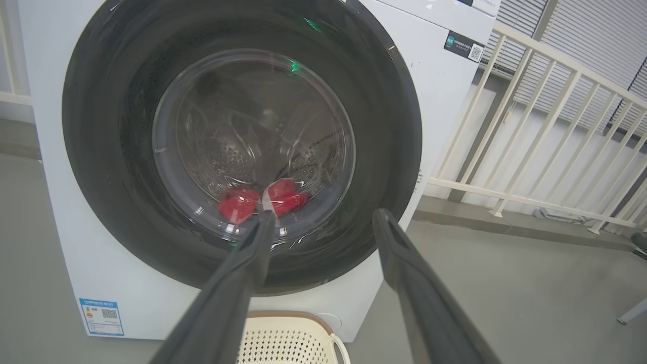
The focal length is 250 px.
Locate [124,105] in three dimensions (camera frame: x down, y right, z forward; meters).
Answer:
(-0.111, -0.252, 0.294)

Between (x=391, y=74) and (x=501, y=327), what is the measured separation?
97.2cm

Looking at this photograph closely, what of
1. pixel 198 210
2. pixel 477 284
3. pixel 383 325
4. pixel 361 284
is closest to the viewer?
pixel 198 210

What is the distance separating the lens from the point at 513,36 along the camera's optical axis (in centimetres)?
108.7

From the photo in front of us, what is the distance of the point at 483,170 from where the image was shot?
151.9 centimetres

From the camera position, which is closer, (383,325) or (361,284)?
(361,284)

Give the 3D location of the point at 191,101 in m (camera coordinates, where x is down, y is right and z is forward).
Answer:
(-0.140, -0.201, 0.362)

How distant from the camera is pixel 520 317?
89.7cm

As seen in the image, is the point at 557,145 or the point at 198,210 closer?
the point at 198,210

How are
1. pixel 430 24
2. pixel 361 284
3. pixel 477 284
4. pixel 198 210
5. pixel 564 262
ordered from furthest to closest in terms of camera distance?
1. pixel 564 262
2. pixel 477 284
3. pixel 361 284
4. pixel 198 210
5. pixel 430 24

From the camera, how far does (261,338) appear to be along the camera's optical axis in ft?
1.734

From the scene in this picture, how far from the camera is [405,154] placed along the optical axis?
0.357 metres

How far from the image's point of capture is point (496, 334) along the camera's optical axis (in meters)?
0.802

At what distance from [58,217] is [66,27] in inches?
10.89

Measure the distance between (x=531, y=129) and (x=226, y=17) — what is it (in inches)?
69.16

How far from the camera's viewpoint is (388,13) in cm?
31.4

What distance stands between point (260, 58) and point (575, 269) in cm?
188.8

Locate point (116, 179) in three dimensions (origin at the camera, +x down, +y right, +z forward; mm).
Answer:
(-21, -286, 324)

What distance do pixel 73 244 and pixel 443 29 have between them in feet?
2.183

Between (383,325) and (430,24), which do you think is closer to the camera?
(430,24)

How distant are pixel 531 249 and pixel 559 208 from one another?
462 millimetres

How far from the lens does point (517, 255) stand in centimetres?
133.0

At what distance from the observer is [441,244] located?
1262mm
